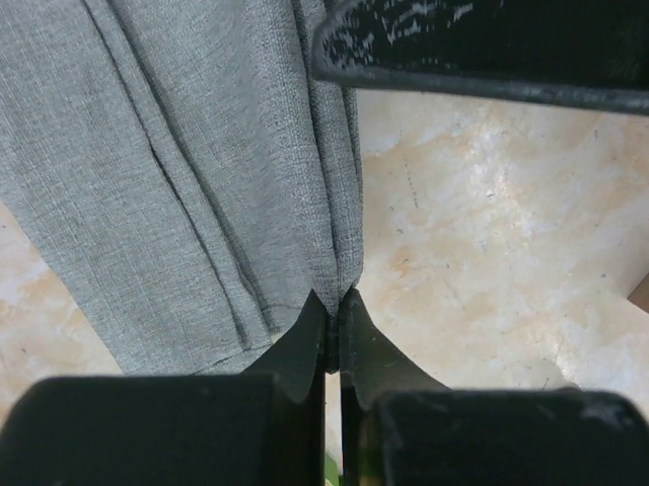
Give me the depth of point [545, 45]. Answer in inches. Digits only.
3.3
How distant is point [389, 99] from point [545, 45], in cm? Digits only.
10.6
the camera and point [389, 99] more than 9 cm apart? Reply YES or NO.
YES
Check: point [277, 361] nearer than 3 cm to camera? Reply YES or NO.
NO
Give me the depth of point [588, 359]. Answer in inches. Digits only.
9.2
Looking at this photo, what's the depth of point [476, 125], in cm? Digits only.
19.1
